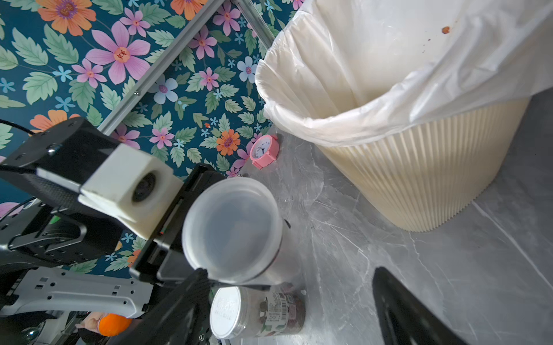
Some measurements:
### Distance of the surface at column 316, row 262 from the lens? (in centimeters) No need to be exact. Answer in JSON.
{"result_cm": 41}

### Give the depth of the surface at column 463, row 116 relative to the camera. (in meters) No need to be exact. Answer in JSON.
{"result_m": 0.14}

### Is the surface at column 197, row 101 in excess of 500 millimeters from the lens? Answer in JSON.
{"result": true}

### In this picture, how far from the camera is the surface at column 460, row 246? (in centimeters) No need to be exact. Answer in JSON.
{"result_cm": 29}

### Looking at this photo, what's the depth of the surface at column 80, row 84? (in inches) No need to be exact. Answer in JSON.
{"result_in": 20}

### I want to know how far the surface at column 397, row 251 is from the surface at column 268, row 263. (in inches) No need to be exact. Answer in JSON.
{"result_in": 12}

